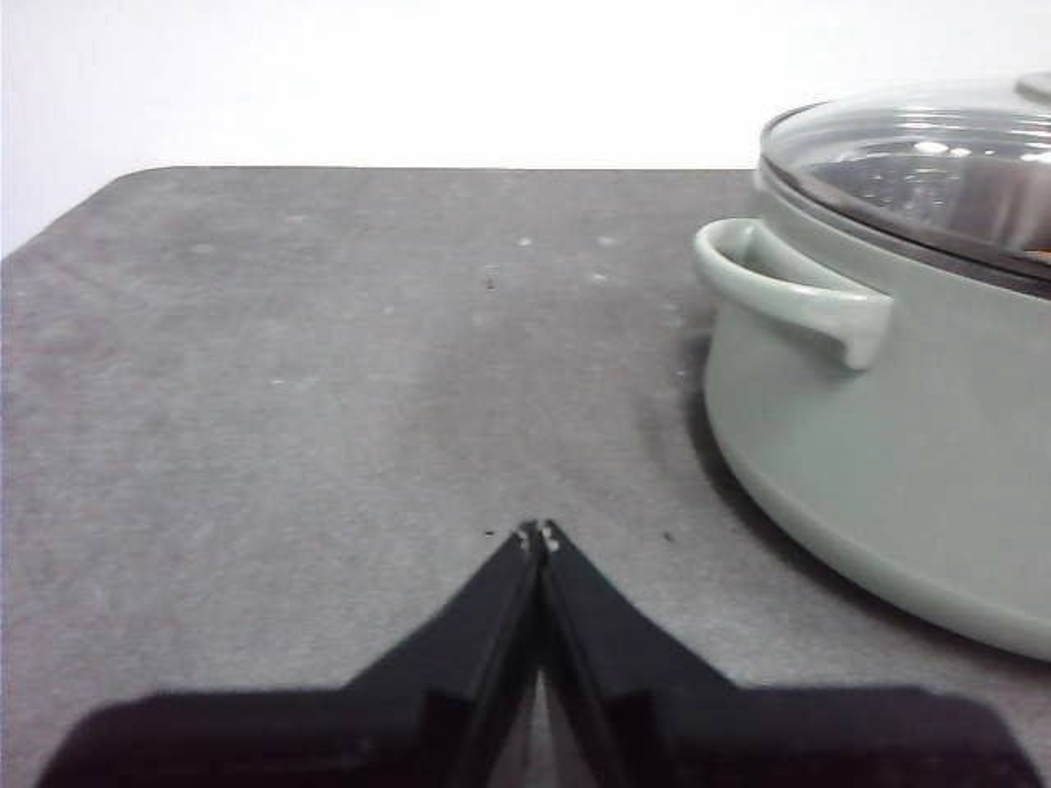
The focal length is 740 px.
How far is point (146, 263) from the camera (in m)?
0.538
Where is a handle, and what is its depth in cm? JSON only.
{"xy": [838, 307], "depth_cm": 21.8}
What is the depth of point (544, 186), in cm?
71.9
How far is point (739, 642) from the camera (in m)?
0.264
